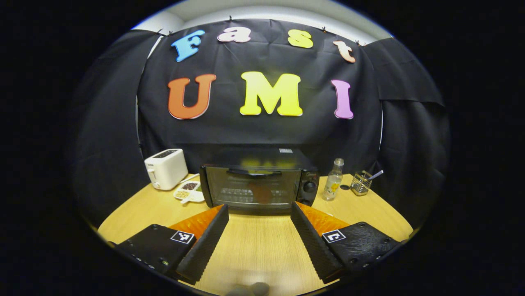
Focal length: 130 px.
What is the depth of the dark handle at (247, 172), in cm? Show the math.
Real size ≈ 13.5 cm
Opposite edges: (226, 172), (281, 174)
Apparent size = √((281 - 226)² + (174 - 172)²) = 55 px
Depth = focal length × real size / apparent size = 130 × 13.5 / 55 = 31.9 cm
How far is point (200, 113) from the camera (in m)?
0.61
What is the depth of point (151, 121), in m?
0.55
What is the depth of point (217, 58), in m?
0.56
